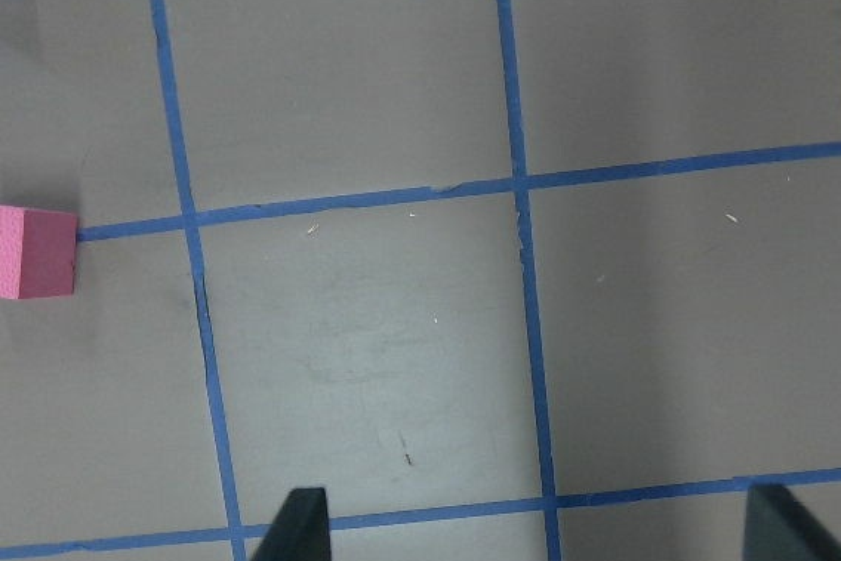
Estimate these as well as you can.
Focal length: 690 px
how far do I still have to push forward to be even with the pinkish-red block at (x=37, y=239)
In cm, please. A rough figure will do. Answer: ~31 cm
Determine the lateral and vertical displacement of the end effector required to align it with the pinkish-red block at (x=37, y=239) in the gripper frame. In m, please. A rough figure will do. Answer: left by 0.32 m / up by 0.04 m
